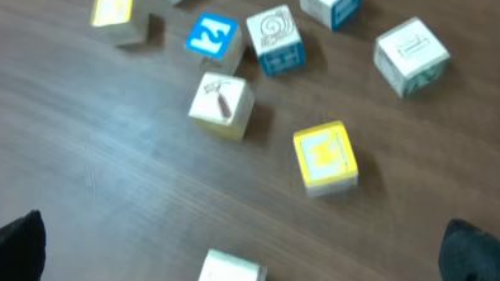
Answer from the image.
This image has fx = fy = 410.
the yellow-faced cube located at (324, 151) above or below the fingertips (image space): above
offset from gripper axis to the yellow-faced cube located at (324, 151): right 4.5 cm; down 5.6 cm
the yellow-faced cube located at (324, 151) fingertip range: 14.3 cm
